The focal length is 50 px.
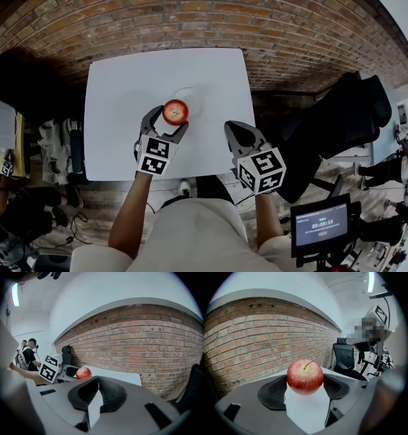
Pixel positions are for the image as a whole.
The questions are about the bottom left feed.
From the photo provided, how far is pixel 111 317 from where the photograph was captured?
42.6cm

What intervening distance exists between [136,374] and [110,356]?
0.355 metres

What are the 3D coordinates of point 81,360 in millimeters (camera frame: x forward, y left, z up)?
(839, 358, -140)

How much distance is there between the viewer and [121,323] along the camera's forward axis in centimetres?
40.0

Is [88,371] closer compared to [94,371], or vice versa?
[88,371]

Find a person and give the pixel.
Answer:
(30, 355)

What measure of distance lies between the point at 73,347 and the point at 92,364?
515mm

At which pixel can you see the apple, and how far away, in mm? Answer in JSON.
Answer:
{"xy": [83, 373], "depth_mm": 204}

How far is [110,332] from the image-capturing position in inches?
18.67

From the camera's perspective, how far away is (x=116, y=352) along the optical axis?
502mm

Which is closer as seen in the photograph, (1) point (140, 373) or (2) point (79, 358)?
(1) point (140, 373)

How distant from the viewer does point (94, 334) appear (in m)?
0.573

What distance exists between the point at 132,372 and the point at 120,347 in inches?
11.79

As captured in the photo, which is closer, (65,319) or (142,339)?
(142,339)

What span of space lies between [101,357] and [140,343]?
45.8 centimetres

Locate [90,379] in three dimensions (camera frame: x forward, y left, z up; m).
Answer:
(0.086, 0.021, -0.052)

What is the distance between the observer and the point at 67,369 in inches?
8.43

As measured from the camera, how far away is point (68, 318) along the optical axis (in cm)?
54.3

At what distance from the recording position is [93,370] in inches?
25.43
